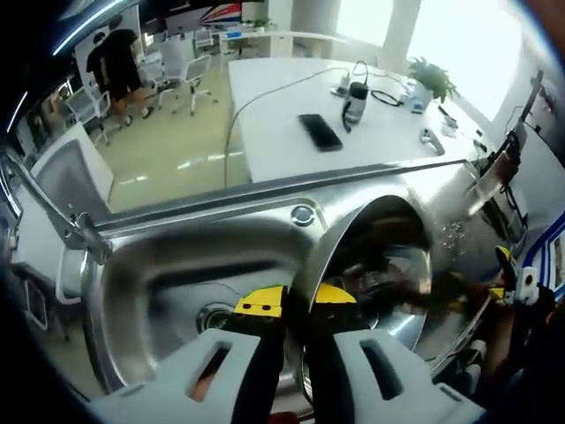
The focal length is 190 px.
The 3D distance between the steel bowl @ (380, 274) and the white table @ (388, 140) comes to 51 cm.
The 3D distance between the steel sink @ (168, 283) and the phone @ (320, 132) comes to 52 cm.
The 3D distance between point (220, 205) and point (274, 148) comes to 22 cm.
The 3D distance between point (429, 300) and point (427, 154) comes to 59 cm.
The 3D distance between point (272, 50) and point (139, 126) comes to 255 cm.
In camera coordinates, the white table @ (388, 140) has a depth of 53 cm.
